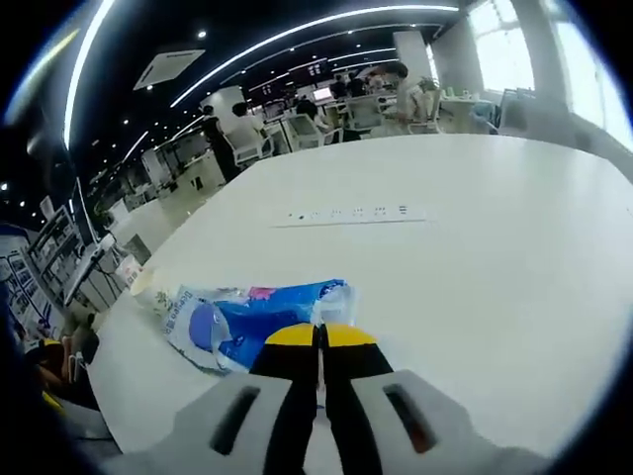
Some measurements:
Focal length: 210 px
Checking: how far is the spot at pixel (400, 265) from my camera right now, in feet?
About 0.8 feet.

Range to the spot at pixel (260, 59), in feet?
About 12.1 feet.

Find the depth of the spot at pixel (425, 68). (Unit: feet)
About 10.7 feet.

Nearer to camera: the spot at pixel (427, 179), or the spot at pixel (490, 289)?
The spot at pixel (490, 289).

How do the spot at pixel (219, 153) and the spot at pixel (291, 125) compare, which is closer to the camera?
The spot at pixel (291, 125).

